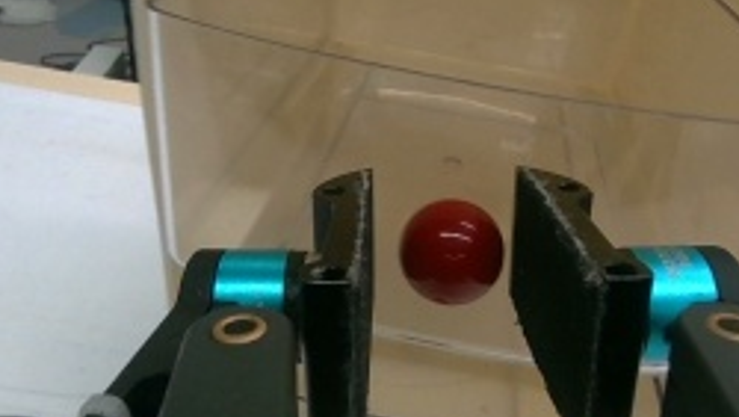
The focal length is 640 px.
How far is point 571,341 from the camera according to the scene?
0.276 feet

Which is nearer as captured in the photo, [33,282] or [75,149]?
[33,282]

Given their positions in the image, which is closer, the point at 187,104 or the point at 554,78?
the point at 187,104

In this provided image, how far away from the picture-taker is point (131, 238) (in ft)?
1.018

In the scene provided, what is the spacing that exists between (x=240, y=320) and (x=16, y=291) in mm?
245

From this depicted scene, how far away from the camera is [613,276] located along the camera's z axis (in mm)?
78

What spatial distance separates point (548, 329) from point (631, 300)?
0.064ft

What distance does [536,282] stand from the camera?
98mm

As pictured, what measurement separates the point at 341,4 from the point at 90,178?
0.176 metres

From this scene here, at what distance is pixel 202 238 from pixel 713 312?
0.349 ft

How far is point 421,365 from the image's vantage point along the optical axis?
24.3 centimetres

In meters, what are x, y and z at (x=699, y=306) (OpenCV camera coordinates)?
(0.037, 0.011, 0.072)

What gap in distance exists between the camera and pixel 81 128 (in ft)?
1.284

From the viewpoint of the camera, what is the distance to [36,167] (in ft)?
1.155

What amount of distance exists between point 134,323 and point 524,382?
0.513ft

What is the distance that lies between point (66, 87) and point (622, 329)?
442mm

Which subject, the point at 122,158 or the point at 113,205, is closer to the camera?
the point at 113,205

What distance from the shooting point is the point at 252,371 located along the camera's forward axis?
2.44 inches

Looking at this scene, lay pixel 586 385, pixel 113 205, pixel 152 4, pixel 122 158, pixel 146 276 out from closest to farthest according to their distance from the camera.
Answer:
pixel 586 385 < pixel 152 4 < pixel 146 276 < pixel 113 205 < pixel 122 158

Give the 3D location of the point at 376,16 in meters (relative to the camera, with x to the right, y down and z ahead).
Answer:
(0.003, -0.080, 0.266)

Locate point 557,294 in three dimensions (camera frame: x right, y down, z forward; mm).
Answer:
(26, 12, 89)

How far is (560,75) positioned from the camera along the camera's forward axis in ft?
0.869

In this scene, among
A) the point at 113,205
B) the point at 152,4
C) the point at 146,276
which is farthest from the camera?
the point at 113,205
